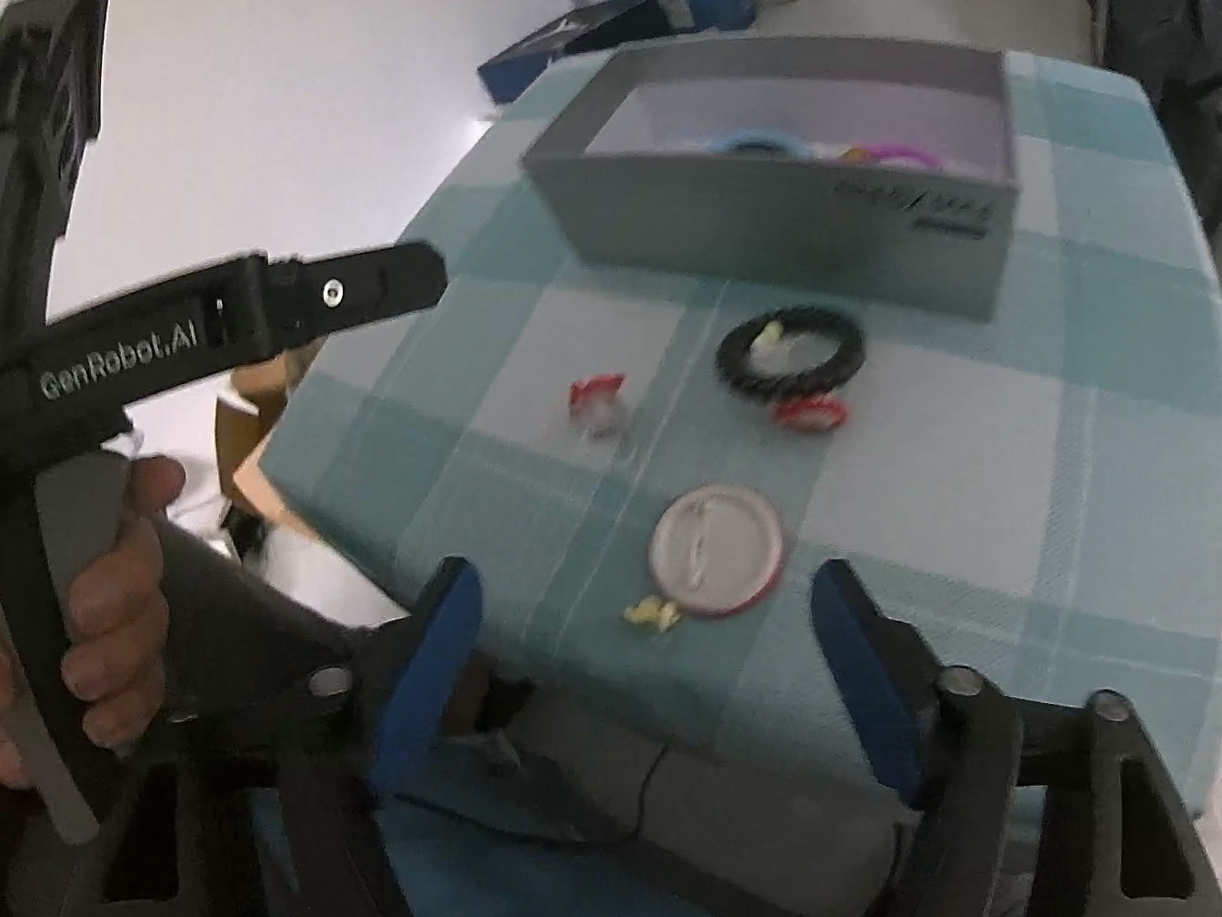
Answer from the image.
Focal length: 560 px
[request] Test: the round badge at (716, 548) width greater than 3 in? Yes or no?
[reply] No
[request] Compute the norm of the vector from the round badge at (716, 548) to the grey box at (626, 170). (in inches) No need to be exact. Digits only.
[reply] 5
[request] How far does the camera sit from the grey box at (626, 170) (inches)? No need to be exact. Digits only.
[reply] 7
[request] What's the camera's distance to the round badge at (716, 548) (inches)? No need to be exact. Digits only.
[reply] 7
